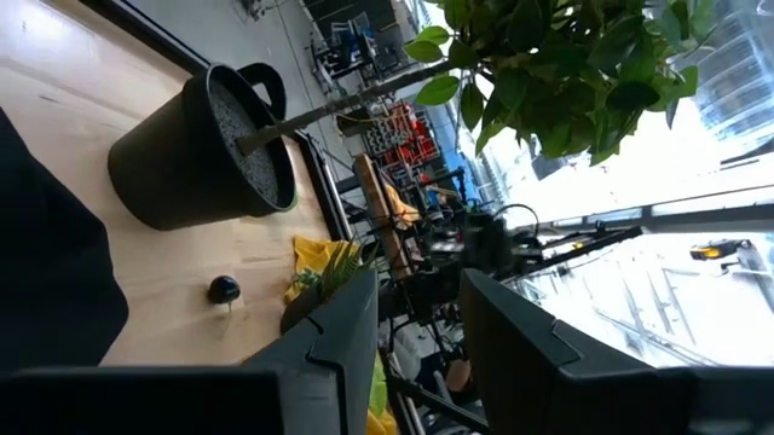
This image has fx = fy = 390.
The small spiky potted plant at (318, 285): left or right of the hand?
left

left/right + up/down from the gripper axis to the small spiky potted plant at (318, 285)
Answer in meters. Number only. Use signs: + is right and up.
(-0.090, -0.163)

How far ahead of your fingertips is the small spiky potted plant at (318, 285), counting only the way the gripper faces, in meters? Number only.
0.291

